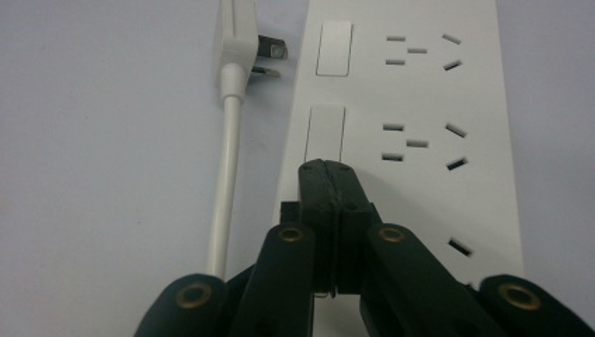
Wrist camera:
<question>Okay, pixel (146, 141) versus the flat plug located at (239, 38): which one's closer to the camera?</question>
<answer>flat plug located at (239, 38)</answer>
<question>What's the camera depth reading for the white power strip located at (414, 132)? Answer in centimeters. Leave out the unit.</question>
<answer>11.7</answer>
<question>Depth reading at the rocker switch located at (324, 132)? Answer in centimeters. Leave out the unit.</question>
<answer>12.2</answer>
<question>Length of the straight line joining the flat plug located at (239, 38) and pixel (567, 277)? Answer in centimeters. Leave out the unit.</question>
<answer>16.3</answer>
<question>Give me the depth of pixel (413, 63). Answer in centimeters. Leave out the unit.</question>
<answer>12.7</answer>
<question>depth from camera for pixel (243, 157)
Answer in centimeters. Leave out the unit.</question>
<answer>15.1</answer>
